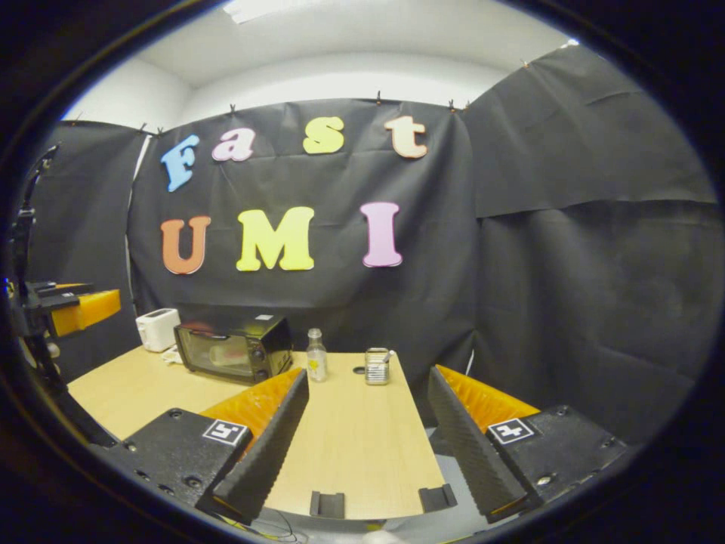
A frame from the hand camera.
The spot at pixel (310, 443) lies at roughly 38.4 centimetres from the camera.
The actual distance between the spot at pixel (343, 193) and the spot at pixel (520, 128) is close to 84.0 centimetres.
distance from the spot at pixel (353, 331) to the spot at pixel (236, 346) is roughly 53.7 centimetres
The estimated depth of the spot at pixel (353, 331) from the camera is 103.2 centimetres.
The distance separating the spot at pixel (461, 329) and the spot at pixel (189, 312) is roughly 132.3 centimetres.
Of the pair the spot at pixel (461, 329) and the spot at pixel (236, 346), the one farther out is the spot at pixel (461, 329).
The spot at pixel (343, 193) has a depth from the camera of 102.7 centimetres.
